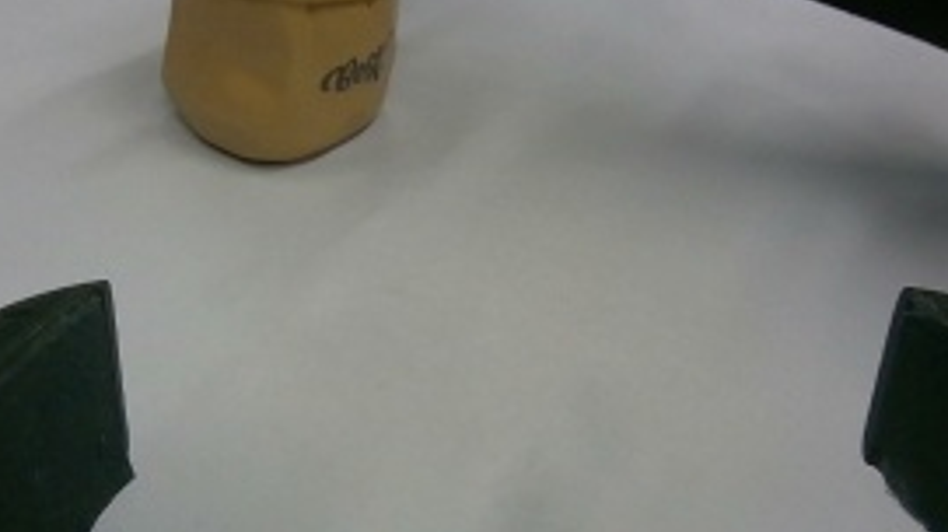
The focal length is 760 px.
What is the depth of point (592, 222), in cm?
27.6
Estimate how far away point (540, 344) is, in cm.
22.7
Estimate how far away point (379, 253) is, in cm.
24.4
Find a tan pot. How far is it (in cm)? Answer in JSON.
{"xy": [278, 71], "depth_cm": 24.2}
